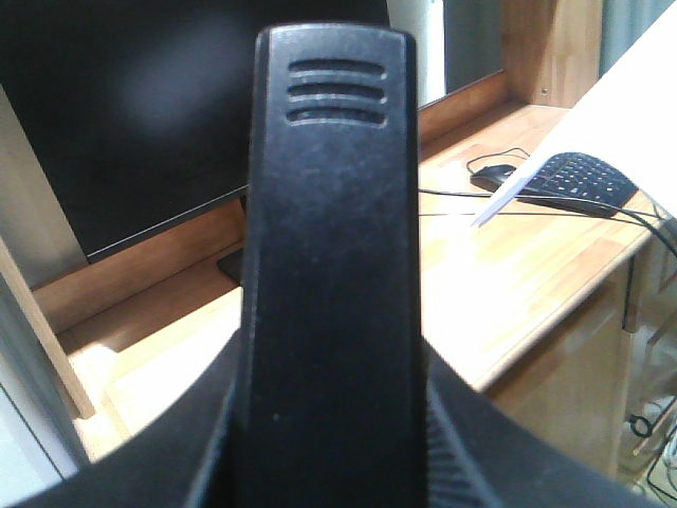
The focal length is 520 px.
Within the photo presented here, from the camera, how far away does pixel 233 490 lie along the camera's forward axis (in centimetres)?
6.7

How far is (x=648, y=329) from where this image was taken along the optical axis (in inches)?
36.21

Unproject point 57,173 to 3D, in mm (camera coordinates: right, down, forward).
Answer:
(-302, -66, 597)

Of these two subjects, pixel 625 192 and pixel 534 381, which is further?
pixel 625 192

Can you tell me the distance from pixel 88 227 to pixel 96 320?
0.230m

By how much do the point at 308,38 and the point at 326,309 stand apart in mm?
49

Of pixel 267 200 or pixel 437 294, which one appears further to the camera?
pixel 437 294

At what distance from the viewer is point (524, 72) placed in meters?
1.241

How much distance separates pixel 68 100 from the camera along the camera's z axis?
0.583 m

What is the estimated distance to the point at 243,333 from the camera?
0.086m

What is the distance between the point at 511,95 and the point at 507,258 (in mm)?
717

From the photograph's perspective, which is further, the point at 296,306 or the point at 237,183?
the point at 237,183

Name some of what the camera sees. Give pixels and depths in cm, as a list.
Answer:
- keyboard (577, 180): 84.2 cm
- tabletop (508, 287): 66.2 cm

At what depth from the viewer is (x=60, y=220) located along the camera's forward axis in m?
0.779

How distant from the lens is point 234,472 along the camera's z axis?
2.80 inches

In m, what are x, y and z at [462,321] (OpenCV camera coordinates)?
(0.163, 0.106, 0.625)

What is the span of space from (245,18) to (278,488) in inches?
27.28

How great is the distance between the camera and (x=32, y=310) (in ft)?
1.854
